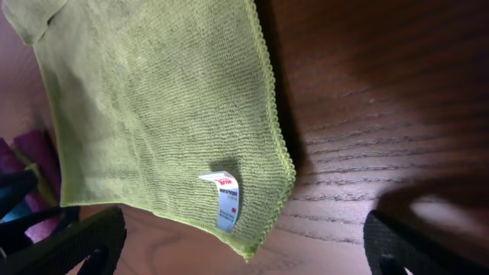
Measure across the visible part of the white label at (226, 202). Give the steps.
Physical size ≈ 3.0 cm
Endpoints: (215, 172), (234, 223)
Size in the image = √((234 - 215)² + (223 - 172)²) = 54 px
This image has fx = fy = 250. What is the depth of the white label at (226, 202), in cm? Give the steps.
Distance = focal length × physical size / size in the image = 250 × 3.0 / 54 = 13.9 cm
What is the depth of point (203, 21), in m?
0.124
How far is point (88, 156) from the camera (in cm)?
28.0
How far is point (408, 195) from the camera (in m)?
0.087
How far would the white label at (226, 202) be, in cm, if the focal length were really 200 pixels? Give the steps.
Distance = focal length × physical size / size in the image = 200 × 3.0 / 54 = 11.1 cm
